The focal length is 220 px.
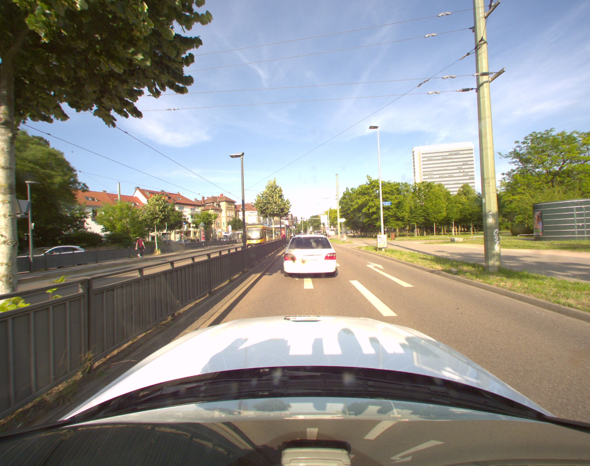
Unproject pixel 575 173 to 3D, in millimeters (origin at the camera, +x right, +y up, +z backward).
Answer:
(28381, 5885, -22672)

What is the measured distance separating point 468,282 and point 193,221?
6955 cm

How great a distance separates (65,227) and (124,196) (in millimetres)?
39053

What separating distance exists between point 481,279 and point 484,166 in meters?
3.66

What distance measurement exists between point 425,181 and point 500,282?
36247mm

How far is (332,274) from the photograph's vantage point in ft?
22.2

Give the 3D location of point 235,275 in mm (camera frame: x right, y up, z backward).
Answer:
(-2097, -1427, -7257)

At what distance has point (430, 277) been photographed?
7.11 metres

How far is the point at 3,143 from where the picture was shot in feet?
7.07

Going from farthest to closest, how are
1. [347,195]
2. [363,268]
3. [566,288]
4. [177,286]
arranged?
[347,195] → [363,268] → [566,288] → [177,286]

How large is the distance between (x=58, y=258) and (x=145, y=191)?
6314 centimetres

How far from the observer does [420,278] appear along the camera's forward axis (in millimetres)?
6987

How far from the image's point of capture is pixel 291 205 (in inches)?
826

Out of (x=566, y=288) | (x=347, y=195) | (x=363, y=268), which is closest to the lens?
(x=566, y=288)

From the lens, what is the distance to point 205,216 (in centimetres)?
6650

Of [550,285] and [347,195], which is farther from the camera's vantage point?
[347,195]

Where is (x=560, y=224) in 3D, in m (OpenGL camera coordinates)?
(17.21, 0.45, -14.56)

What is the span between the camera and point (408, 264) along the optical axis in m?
9.59

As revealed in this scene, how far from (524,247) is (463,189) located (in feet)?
201

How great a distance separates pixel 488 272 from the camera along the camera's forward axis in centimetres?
683

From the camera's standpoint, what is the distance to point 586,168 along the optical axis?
21.8m

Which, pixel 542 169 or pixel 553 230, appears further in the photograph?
pixel 542 169

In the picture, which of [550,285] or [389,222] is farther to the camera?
[389,222]
